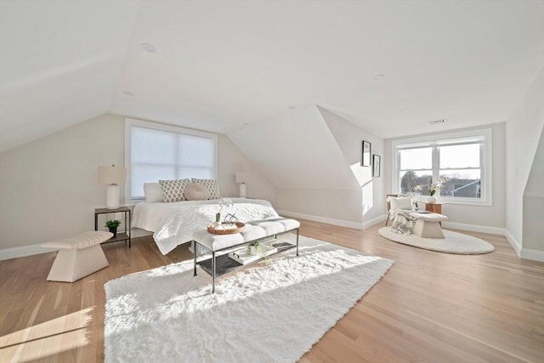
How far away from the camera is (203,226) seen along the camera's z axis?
2602 mm

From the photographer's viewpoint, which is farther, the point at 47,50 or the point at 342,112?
the point at 342,112

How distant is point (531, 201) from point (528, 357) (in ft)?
8.58

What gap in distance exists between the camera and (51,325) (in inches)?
58.1

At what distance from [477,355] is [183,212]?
9.62ft

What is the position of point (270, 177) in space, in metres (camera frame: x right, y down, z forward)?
(-0.04, -0.13, 6.04)

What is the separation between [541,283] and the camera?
2.12m

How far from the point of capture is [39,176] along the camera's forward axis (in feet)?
9.59

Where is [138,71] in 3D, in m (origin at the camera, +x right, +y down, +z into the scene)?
(-1.52, -1.24, 2.29)

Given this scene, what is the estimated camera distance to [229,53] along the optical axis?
1934mm

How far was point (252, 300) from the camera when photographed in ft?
5.80

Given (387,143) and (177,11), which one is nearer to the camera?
(177,11)

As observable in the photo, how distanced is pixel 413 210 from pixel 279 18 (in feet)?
14.1

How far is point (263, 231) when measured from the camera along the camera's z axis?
7.69 ft

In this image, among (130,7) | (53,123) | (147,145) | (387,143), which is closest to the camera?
(130,7)

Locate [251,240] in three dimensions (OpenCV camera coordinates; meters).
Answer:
(-0.23, 0.63, 2.19)

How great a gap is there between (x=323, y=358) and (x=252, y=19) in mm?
2344

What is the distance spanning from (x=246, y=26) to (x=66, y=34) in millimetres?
1212

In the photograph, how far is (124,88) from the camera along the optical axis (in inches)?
106

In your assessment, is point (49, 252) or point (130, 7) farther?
point (49, 252)

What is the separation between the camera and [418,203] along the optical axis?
495cm

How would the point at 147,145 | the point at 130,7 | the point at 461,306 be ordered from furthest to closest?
the point at 147,145 > the point at 461,306 > the point at 130,7

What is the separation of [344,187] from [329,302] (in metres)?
3.34
